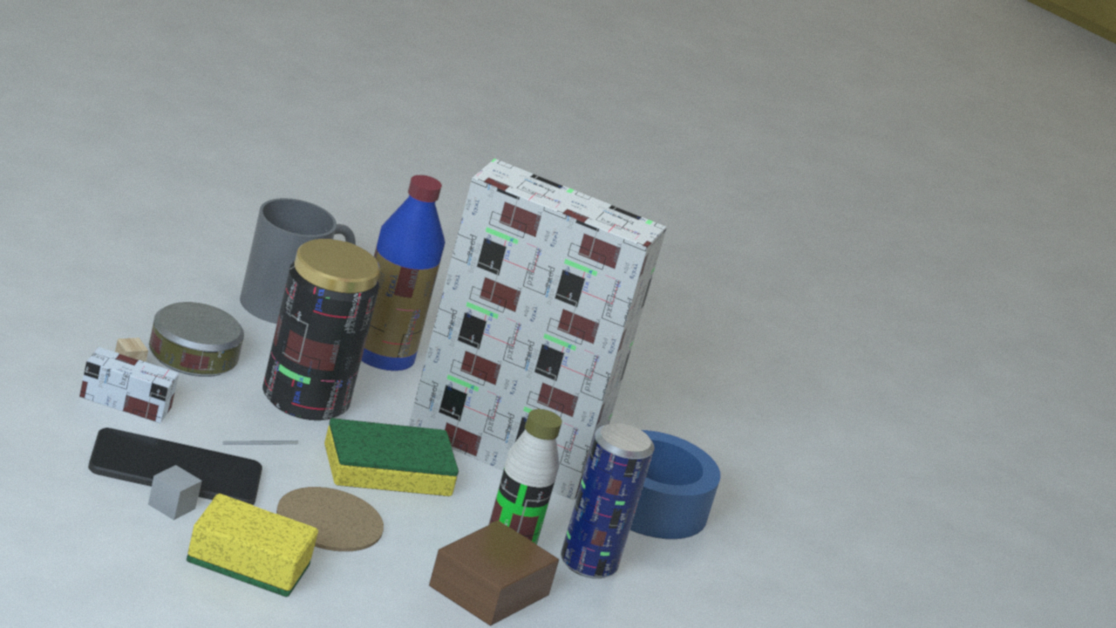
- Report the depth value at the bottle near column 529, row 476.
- roughly 2.74 metres
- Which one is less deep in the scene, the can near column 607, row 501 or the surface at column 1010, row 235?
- the can near column 607, row 501
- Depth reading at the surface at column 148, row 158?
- roughly 3.30 metres
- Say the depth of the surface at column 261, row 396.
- roughly 2.93 metres
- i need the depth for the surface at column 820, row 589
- roughly 2.87 metres
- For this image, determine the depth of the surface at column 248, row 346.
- roughly 3.00 metres
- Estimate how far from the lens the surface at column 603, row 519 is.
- roughly 2.76 metres
